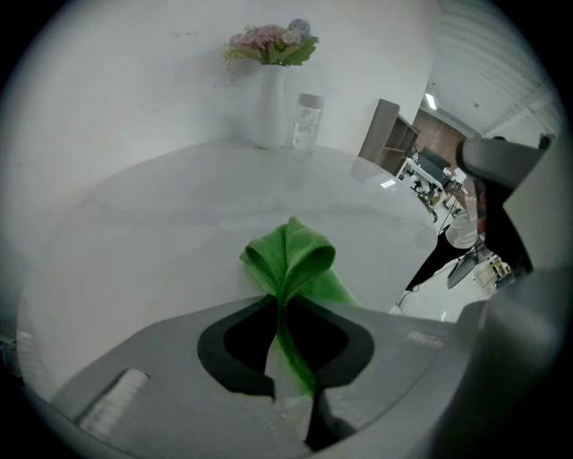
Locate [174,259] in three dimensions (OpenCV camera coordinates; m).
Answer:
(-0.119, 0.035, 0.122)

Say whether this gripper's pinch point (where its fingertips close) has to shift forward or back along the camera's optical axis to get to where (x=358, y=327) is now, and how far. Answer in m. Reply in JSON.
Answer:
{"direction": "back", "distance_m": 0.058}

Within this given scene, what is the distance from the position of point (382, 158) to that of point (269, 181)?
56.89 inches

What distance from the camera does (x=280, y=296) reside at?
98mm

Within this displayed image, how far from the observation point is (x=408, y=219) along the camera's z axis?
0.223 m

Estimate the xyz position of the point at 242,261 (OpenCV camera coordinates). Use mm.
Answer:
(-42, 34, 132)

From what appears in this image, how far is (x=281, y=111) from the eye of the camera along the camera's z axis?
10.40 inches

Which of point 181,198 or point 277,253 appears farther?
point 181,198

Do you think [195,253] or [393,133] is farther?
[393,133]

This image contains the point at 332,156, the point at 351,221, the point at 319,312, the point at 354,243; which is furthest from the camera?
the point at 332,156

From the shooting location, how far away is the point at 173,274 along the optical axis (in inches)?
4.42

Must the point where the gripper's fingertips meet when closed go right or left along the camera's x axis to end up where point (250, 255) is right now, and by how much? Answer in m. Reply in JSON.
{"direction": "left", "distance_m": 0.037}

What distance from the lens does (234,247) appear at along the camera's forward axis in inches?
5.59

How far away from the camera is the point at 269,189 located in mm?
216

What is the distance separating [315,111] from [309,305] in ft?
1.305

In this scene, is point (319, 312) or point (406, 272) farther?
point (406, 272)

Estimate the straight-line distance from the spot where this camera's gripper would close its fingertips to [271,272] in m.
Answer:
0.025

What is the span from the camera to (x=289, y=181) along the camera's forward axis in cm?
23.9

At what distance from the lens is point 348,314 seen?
0.065 m

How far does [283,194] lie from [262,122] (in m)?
0.216

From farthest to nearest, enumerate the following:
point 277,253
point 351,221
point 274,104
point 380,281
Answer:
point 274,104 > point 351,221 > point 380,281 > point 277,253

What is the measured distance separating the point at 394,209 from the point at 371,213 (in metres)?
0.084

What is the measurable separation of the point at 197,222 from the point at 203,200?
0.146 ft

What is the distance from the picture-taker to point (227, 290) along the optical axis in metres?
0.113

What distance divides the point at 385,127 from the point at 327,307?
991 millimetres

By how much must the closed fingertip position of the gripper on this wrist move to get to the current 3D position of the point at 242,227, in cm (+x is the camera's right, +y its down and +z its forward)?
(-5.8, -5.4, 5.1)

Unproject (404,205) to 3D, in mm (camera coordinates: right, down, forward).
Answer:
(284, -52, 254)
